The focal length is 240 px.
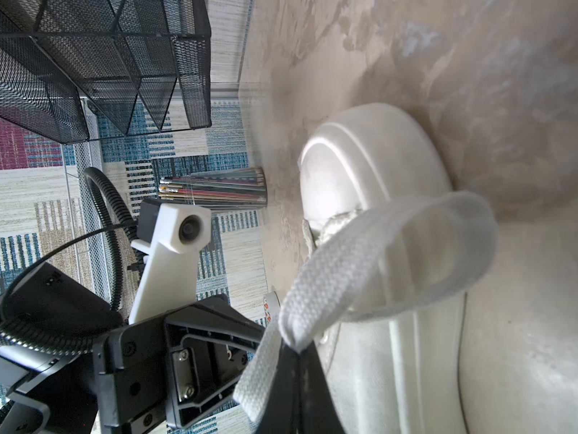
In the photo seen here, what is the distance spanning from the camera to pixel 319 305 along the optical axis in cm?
7.3

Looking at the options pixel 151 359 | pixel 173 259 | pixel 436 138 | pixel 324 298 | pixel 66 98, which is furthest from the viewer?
pixel 66 98

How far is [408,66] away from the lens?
120 mm

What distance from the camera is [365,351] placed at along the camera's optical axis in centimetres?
10.5

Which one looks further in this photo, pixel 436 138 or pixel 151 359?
pixel 151 359

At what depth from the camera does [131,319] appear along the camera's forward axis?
0.178 m

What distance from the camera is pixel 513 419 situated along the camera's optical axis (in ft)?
0.319

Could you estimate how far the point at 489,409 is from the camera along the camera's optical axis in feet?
0.351

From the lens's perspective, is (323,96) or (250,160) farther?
(250,160)

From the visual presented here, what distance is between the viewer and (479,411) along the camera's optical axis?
0.112m

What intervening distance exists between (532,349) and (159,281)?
0.207 m

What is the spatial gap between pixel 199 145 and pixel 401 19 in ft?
2.154

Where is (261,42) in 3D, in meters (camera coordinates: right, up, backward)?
(-0.041, 0.245, -0.367)

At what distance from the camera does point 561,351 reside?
0.079 metres

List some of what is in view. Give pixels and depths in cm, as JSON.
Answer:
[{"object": "toe cap", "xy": [365, 157], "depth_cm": 10.3}]

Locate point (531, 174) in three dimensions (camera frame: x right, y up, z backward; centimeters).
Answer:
(8.3, 1.4, -7.9)

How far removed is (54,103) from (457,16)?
2.143 ft
